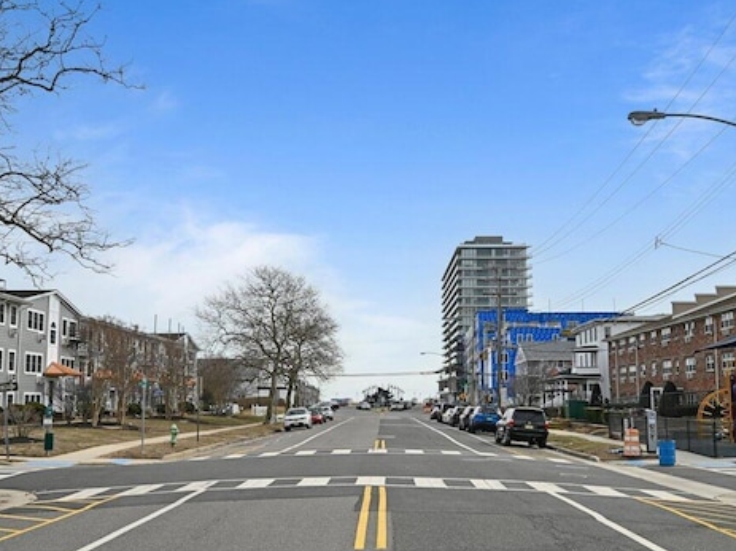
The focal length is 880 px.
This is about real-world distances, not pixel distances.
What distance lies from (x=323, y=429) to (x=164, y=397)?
17.8 metres

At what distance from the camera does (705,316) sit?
183 feet

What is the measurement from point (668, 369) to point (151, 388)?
1443 inches

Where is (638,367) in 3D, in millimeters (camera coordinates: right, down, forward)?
(21162, 7229, 68732)

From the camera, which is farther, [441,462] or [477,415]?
[477,415]

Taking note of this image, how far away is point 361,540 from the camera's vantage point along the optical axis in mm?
10679

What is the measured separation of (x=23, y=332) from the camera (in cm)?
5706

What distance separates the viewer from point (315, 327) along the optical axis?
74719 mm

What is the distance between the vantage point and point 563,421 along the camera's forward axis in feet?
200

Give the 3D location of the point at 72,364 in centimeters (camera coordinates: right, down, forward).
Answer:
(-2231, 673, 6621)

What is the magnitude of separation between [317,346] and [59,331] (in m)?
22.0

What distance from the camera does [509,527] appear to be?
39.7ft

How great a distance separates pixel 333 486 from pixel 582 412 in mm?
46750

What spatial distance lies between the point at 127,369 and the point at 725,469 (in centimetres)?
3730

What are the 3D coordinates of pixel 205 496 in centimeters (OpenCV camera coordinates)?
(-303, 413, 1633)

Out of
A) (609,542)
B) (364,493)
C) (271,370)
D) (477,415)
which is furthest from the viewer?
(271,370)

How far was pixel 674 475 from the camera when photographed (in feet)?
78.1

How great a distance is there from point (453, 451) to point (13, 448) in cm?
1644

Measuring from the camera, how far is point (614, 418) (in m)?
42.0

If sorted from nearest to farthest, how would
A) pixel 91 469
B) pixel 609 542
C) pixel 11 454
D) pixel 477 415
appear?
pixel 609 542, pixel 91 469, pixel 11 454, pixel 477 415

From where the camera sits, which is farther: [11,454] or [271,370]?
[271,370]

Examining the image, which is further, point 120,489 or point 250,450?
point 250,450

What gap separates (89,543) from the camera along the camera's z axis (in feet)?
36.1
